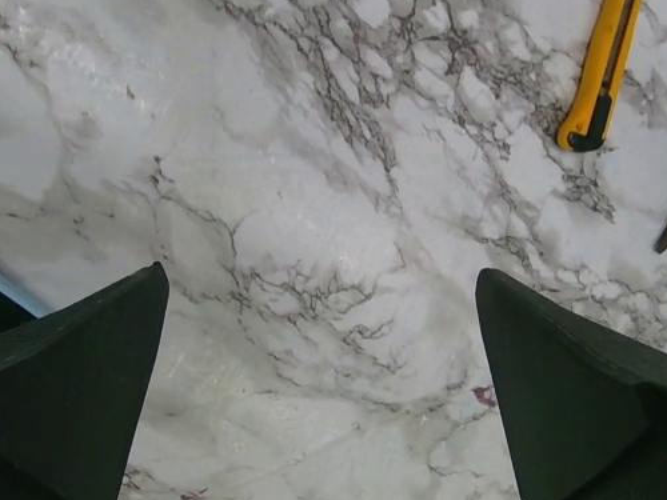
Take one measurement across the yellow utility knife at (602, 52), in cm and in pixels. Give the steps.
Real size ~ 2.9 cm
Edge pixels: (588, 47), (625, 60)
Size in pixels = sqrt((625 - 588)**2 + (60 - 47)**2) = 39 px
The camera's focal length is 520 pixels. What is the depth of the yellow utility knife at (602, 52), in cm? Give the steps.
Distance from the camera = focal length * real size / size in pixels = 520 * 2.9 / 39 = 38.7 cm
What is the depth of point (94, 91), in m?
0.240
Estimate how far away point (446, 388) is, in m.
0.355
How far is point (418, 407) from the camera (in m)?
0.346
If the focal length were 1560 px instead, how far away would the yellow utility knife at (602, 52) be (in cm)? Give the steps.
Distance from the camera = focal length * real size / size in pixels = 1560 * 2.9 / 39 = 116.0 cm
